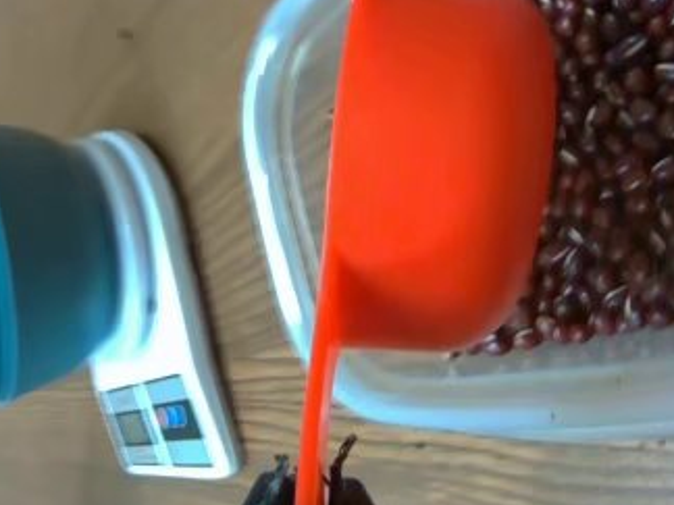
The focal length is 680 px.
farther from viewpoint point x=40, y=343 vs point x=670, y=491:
point x=40, y=343
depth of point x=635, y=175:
152 mm
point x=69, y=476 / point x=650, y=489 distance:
592 mm
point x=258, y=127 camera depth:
191 mm
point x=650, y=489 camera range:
191 mm
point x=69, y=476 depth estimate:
645 mm
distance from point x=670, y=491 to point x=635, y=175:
94 mm
